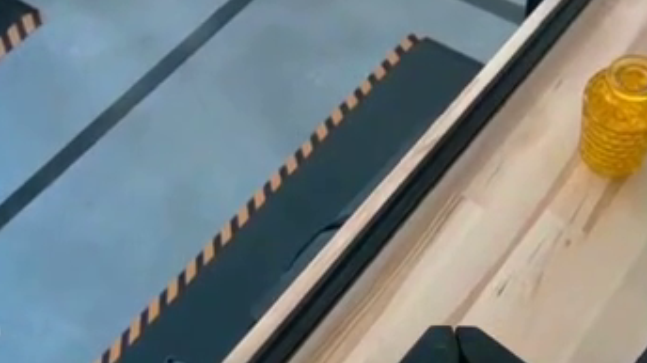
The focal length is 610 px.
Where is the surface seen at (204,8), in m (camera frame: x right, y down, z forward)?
(-0.386, -0.569, 2.168)

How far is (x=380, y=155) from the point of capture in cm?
164.8

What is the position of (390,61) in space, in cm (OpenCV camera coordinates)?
(20.3, -35.2, 183.5)

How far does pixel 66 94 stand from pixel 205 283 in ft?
2.933

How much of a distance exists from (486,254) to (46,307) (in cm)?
143.6

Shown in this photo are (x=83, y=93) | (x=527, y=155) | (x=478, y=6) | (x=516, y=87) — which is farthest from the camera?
(x=83, y=93)

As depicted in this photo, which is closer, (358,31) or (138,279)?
(138,279)

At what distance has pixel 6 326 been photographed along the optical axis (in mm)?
1635

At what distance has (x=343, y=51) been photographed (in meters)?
1.922

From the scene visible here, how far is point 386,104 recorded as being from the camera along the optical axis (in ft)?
5.714

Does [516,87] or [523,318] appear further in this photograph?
[516,87]

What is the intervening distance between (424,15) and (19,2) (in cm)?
145.8

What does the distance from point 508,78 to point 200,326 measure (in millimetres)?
1101

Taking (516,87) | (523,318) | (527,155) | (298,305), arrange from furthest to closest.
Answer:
(516,87) > (527,155) > (298,305) > (523,318)

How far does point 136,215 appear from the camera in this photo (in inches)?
68.50

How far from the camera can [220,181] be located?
5.720 feet

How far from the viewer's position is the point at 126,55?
2.117 metres

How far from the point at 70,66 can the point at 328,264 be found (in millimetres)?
1858

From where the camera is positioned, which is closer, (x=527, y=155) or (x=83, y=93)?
(x=527, y=155)

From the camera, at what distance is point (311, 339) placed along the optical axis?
1.661 ft

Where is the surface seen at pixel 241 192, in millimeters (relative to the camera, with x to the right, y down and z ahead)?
(-215, 35, 1704)

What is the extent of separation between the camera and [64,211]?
1.804m

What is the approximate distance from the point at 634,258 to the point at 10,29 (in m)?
2.331
